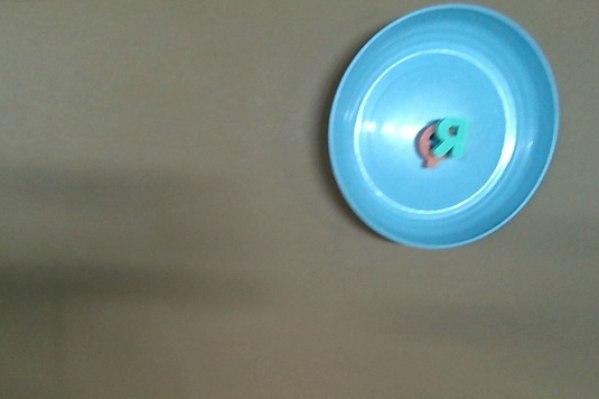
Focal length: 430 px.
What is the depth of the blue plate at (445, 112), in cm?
36.6
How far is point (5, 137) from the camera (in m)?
0.370
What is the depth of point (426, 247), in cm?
38.5
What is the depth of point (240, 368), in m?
0.429
